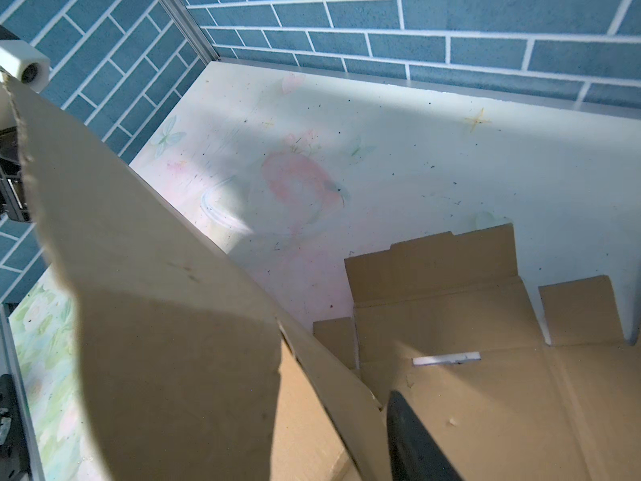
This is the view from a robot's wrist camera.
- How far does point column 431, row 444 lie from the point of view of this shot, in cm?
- around 6.9 cm
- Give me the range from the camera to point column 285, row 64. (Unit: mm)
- around 598 mm
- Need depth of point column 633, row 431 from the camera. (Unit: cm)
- around 18.1 cm
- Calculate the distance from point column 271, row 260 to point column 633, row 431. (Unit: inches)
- around 13.9 in
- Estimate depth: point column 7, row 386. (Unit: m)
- around 0.463 m
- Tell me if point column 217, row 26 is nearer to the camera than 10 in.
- no
